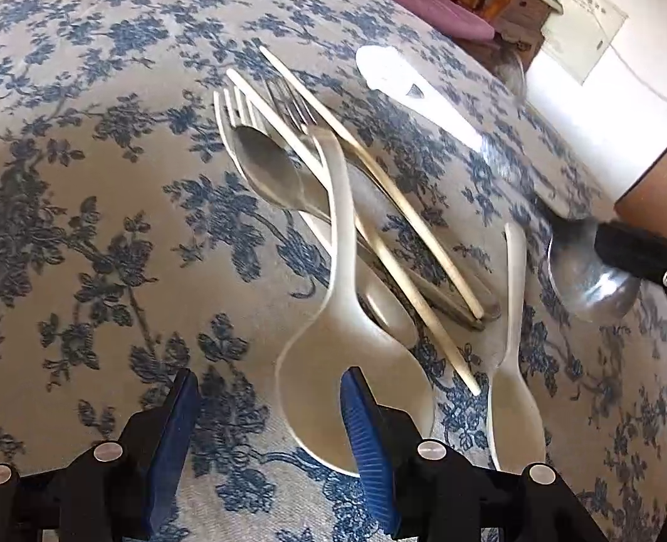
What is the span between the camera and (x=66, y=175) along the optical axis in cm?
14.7

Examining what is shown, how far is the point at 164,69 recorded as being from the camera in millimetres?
208

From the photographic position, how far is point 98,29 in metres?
0.221

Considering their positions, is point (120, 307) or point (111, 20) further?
point (111, 20)

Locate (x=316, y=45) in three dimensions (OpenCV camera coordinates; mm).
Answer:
(-8, -184, 277)

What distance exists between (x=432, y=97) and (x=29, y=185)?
0.899ft

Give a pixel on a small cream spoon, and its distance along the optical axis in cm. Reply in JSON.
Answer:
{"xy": [513, 376], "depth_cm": 16.4}

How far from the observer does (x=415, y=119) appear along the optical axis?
0.256m

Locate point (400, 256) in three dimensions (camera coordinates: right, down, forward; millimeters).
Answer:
(32, -7, 182)

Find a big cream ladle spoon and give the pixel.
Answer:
(347, 357)

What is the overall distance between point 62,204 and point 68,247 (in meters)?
0.025

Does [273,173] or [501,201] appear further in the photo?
[501,201]

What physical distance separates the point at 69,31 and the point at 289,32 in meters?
0.187

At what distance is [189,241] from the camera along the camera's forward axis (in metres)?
0.150

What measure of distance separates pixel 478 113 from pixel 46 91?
32.9 cm

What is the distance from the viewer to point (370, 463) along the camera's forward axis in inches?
3.35

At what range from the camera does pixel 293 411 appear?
0.123m

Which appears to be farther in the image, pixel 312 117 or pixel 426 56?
pixel 426 56

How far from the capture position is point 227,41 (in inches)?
9.72

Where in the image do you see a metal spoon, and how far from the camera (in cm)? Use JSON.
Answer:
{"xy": [272, 169], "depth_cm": 15.9}
